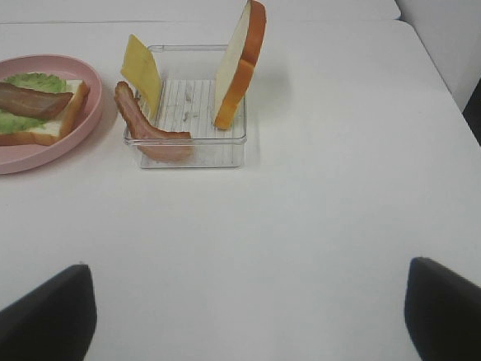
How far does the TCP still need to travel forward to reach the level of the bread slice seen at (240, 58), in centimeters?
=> approx. 35.5 cm
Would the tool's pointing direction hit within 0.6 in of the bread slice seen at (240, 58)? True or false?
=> false
